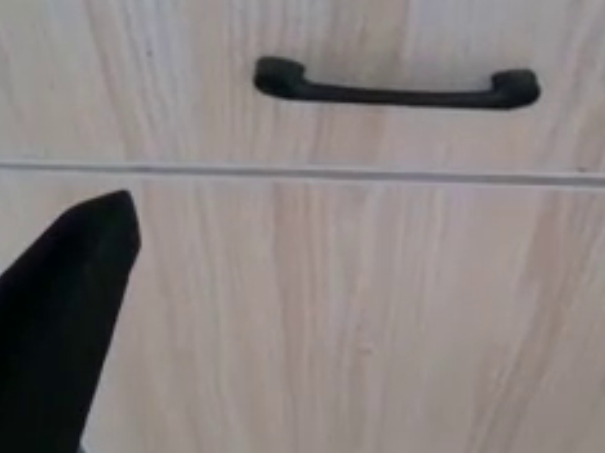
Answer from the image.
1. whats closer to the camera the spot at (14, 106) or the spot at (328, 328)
spot at (14, 106)
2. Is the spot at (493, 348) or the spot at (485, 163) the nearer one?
spot at (485, 163)
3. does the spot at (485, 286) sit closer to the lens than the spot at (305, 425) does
Yes.
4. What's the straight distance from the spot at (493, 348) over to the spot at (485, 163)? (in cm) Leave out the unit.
17.1
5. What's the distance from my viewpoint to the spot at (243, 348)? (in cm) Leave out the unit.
56.9
